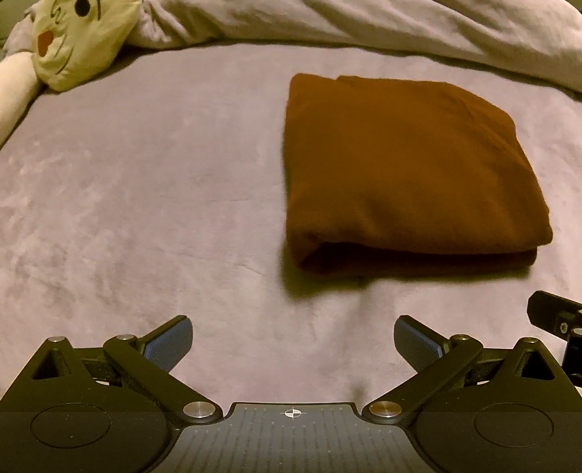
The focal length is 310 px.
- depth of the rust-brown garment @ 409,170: 20.8 cm
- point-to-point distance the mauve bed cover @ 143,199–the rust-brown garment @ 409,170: 24.4 cm
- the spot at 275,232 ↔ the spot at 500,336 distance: 20.2 cm
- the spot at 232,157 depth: 31.2 cm
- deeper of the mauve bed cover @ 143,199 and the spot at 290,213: the mauve bed cover @ 143,199
